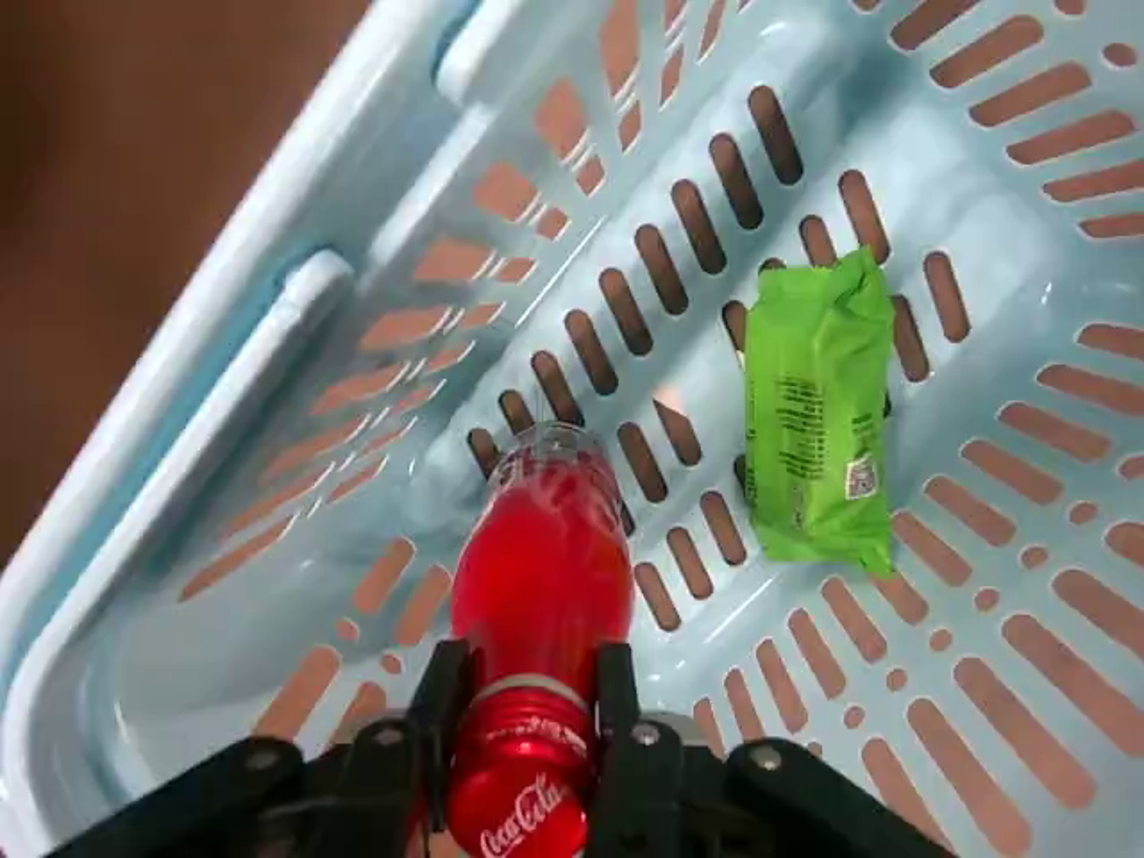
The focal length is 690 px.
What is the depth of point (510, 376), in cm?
29.0
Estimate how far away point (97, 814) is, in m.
0.143
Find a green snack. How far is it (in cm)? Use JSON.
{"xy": [821, 435], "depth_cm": 24.0}
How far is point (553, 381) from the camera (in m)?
0.290
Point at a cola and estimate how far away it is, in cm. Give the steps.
Location: (538, 592)
Edge pixels: (459, 639), (620, 642)
Apparent size = √((620 - 459)² + (642 - 639)²) = 161 px
True size ≈ 3.4 cm
Distance from the camera = focal length × true size / apparent size = 690 × 3.4 / 161 = 14.6 cm
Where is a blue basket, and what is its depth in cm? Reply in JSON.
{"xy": [235, 367], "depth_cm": 11.2}
